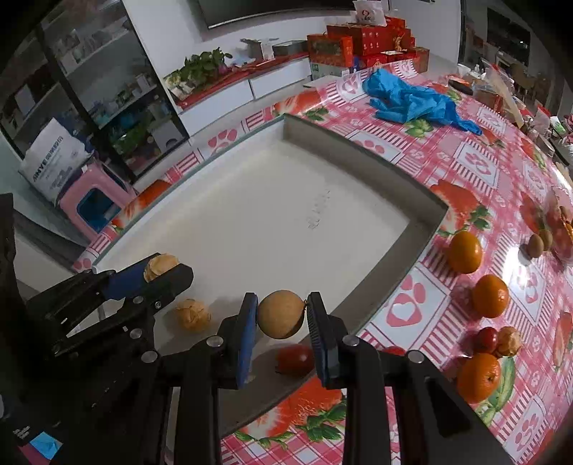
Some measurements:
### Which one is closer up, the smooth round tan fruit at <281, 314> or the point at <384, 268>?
smooth round tan fruit at <281, 314>

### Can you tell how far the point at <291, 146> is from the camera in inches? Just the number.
9.7

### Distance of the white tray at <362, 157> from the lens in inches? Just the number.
7.5

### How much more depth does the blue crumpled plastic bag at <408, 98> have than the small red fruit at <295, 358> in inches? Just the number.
4.6

